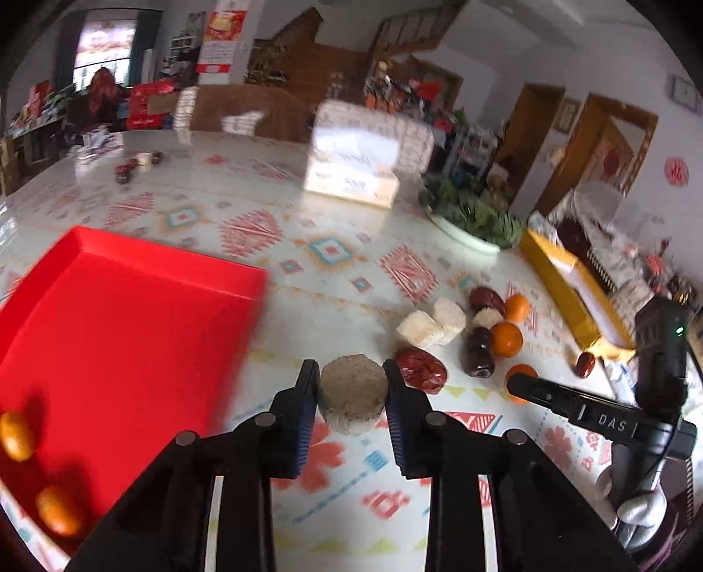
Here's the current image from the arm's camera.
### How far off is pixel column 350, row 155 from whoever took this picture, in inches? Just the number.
14.6

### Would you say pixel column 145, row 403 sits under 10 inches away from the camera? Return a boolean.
true

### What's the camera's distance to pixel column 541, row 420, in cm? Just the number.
19.7

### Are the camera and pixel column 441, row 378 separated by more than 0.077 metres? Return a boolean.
true

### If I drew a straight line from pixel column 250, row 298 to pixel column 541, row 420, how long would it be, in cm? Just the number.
29.5

